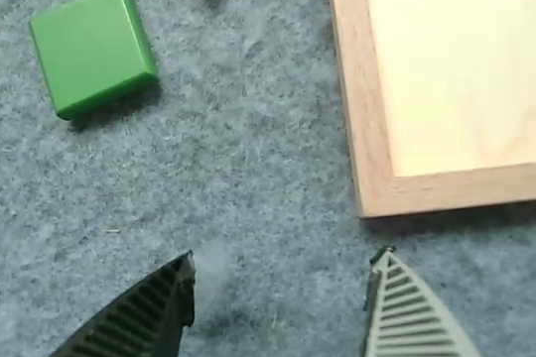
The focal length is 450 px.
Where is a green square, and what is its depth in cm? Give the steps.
Position in the image: (92, 49)
Endpoints: (71, 1), (113, 102)
Size in pixels = √((113 - 71)² + (102 - 1)²) = 109 px
Physical size ≈ 3.6 cm
Distance from the camera = focal length × physical size / size in pixels = 450 × 3.6 / 109 = 14.9 cm
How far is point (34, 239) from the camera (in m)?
0.152
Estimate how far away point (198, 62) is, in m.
0.146
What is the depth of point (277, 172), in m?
0.138
